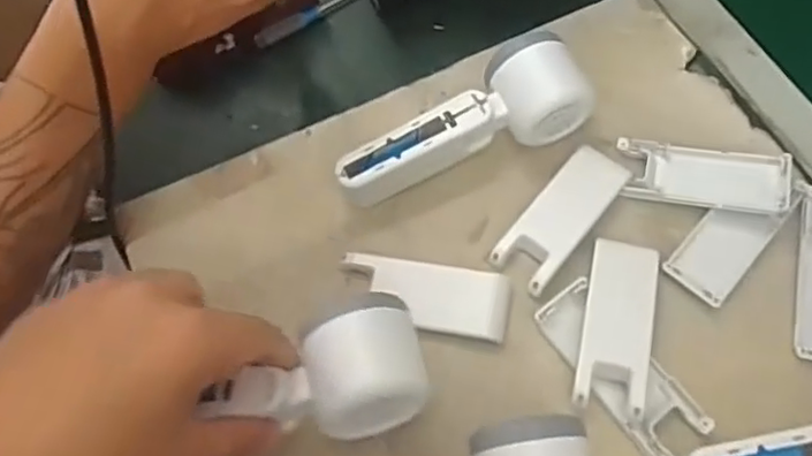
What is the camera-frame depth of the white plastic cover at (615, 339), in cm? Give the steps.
Opposite edges: (652, 249), (629, 418)
Physical size across the view ≈ 9.7 cm
Size in pixels = √((652 − 629)² + (418 − 249)²) = 171 px
Focal length ≈ 710 px
Depth = focal length × physical size / size in pixels = 710 × 9.7 / 171 = 40.3 cm
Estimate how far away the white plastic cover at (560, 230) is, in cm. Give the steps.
Opposite edges: (625, 167), (529, 291)
Physical size across the view ≈ 9.6 cm
Size in pixels = √((625 − 529)² + (291 − 167)²) = 157 px
Depth = focal length × physical size / size in pixels = 710 × 9.6 / 157 = 43.4 cm
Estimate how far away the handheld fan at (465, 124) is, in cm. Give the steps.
Opposite edges: (348, 200), (577, 63)
Physical size across the view ≈ 16.8 cm
Size in pixels = √((577 − 348)² + (200 − 63)²) = 267 px
Depth = focal length × physical size / size in pixels = 710 × 16.8 / 267 = 44.7 cm
